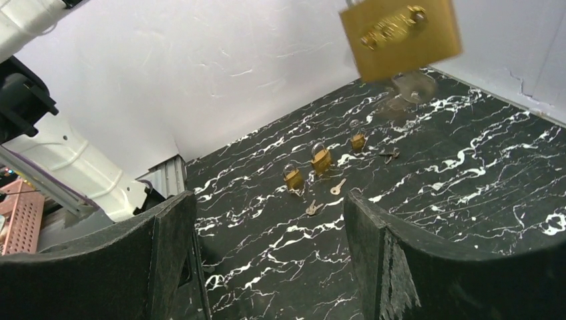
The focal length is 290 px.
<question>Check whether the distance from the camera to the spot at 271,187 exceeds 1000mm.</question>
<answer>no</answer>
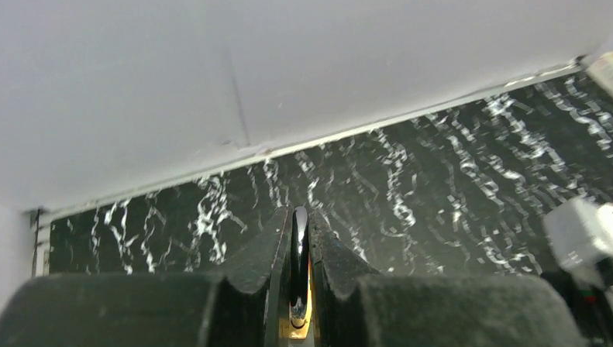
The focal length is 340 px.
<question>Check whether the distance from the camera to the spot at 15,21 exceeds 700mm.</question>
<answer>no</answer>
